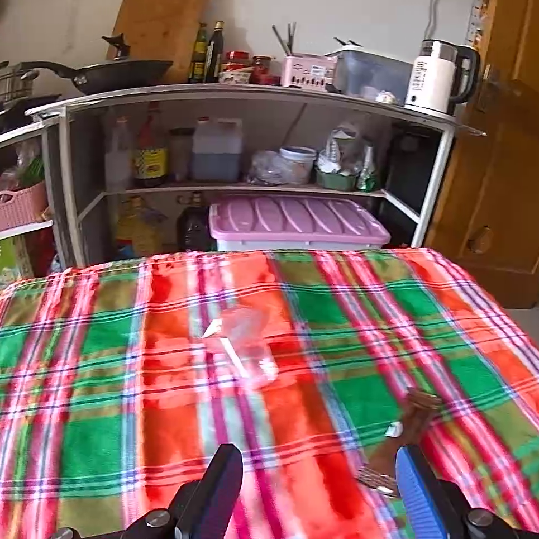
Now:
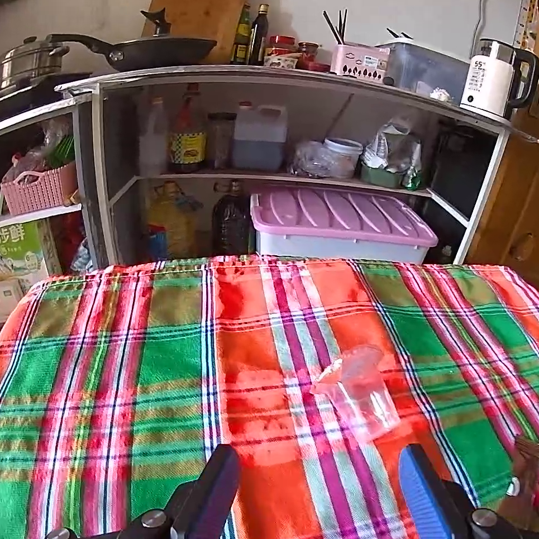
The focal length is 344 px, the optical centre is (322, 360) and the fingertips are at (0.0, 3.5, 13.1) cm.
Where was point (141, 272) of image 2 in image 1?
[92, 271]
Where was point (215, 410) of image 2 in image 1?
[134, 369]
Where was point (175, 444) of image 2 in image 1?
[103, 394]
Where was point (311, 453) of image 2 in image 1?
[205, 398]
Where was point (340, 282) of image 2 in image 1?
[253, 268]
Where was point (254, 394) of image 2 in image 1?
[166, 356]
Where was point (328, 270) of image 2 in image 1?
[244, 259]
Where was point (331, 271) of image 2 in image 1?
[247, 260]
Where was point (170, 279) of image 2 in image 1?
[114, 275]
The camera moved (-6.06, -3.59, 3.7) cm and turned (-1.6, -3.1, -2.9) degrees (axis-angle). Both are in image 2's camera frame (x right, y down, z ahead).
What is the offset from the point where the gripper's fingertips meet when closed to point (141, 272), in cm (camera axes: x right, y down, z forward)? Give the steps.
In image 1: (92, 271)
Lens distortion: too large to triangulate
Estimated depth ~ 26.4 cm
Right of the camera ~ -15.9 cm
Down from the camera ~ -7.7 cm
Offset = (right, down, depth) - fingertips = (-15.9, -7.7, 26.4) - (0.0, 3.5, 13.1) = (-15.9, -11.2, 13.3) cm
Is that point where the fingertips would close? no
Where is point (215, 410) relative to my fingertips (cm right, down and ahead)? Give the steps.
In image 1: (134, 369)
Lens distortion: large, but it mostly cancels out here
With the camera's turn undone = (134, 369) rotated by (1.6, 3.1, 2.9) degrees = (158, 350)
Disparity in y = 350 - 410 = -60 px
Pixels from centre = 350 - 360 = -10 px
Depth = (focal length * move down - pixels from centre * move ahead) / disparity = (344 * (-3.59) - (-10) * 3.7) / (-60) = (-1234.96 - (-37)) / (-60) = -1197.96 / (-60) = 20.0 cm
Right of the camera ~ -6.5 cm
Down from the camera ~ 3.0 cm
Offset = (right, down, depth) - fingertips = (-6.5, 3.0, 20.0) - (0.0, 3.5, 13.1) = (-6.5, -0.5, 6.9) cm
Is that point where the fingertips would close? no
